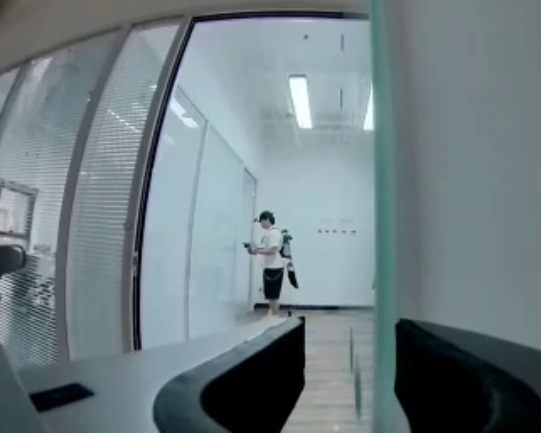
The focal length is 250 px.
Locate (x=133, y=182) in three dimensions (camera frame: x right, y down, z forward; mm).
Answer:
(-634, -145, 1176)

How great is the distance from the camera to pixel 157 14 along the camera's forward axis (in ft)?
4.375

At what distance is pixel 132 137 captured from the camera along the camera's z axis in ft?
4.015

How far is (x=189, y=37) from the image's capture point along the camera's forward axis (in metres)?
1.316

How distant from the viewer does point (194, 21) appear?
4.277 ft

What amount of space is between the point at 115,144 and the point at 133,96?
0.863 feet

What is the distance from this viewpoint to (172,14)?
1.306m

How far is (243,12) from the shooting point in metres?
1.207

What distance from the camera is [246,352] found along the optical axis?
78mm

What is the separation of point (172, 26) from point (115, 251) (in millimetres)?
1256

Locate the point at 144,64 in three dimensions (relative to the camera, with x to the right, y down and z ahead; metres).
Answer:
(-0.747, -0.808, 1.295)

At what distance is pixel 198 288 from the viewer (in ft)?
8.563

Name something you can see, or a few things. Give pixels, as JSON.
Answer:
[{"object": "person", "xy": [272, 263]}]
